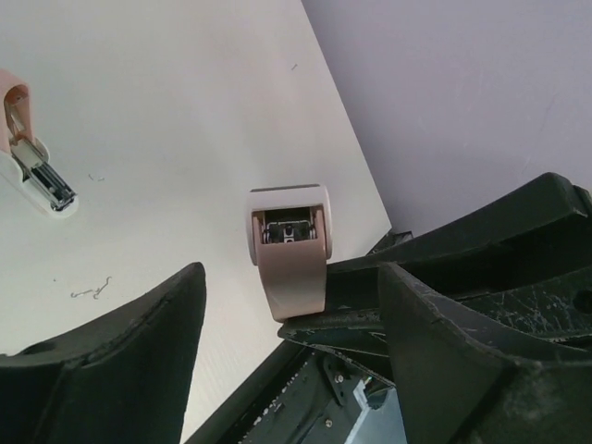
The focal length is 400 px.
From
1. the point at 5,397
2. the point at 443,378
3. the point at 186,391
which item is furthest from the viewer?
the point at 186,391

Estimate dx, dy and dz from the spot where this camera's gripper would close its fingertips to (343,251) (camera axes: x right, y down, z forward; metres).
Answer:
(0.074, 0.026, 0.459)

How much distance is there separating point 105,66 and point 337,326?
1.117 feet

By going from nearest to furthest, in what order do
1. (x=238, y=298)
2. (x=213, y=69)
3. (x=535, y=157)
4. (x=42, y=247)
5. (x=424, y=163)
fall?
(x=42, y=247), (x=238, y=298), (x=213, y=69), (x=535, y=157), (x=424, y=163)

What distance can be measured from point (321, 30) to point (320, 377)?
0.623m

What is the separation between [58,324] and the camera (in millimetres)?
286

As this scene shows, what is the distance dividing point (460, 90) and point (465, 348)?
0.701 meters

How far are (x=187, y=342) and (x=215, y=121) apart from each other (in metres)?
0.379

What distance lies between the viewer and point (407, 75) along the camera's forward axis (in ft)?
2.343

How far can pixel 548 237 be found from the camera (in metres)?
0.151

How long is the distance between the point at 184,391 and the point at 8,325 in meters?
0.214

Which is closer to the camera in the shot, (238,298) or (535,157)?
(238,298)

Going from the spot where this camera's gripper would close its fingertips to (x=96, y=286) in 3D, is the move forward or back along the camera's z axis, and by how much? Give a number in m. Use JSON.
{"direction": "forward", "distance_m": 0.165}

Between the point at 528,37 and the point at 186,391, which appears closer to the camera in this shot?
the point at 186,391

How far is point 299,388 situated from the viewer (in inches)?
18.05

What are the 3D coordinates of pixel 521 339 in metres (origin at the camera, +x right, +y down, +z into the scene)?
(0.045, 0.023, 0.078)

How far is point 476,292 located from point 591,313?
0.148ft

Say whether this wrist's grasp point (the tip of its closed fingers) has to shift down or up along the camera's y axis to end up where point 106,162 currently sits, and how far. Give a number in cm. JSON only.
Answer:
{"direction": "up", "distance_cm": 7.0}

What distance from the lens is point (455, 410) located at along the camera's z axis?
0.078 m

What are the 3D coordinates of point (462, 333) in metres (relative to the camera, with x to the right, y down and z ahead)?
(0.034, 0.023, 0.081)

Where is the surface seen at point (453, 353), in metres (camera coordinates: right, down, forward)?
(0.031, 0.026, 0.078)

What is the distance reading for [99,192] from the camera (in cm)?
33.5

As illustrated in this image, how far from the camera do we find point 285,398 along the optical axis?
0.438m

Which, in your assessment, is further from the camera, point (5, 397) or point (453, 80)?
point (453, 80)

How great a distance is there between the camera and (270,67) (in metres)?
0.578

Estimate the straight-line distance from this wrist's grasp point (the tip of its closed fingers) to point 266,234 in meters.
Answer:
0.023

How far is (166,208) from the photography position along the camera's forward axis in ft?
1.253
